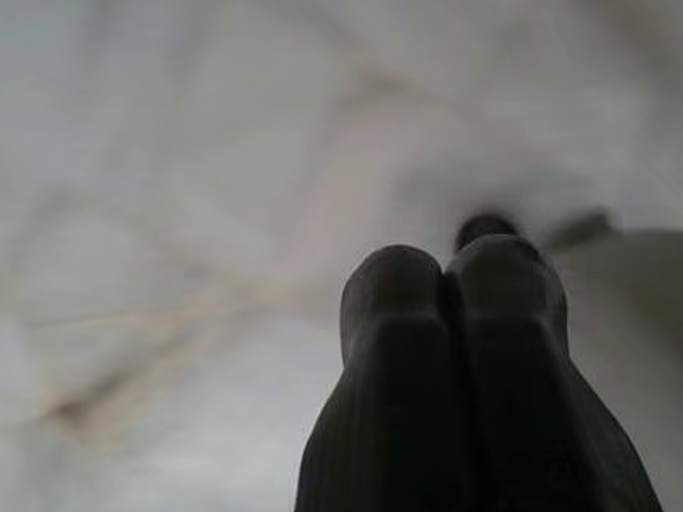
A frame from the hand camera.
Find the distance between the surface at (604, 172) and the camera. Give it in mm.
584 millimetres
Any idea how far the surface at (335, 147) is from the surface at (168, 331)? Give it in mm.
247 millimetres
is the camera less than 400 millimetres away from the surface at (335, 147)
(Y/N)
N
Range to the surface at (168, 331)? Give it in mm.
671 millimetres
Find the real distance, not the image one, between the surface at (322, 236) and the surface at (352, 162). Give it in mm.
76 millimetres
